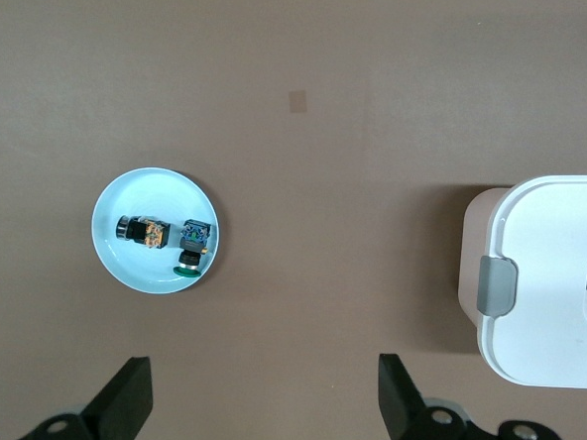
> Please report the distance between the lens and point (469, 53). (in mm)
517 mm from the camera.
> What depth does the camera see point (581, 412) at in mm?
588 mm from the camera.
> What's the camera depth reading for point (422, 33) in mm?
514 mm, roughly.
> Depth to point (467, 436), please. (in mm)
The camera is 99 mm from point (467, 436).
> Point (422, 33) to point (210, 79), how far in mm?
Around 296 mm.
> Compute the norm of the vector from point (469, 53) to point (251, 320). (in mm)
~489 mm
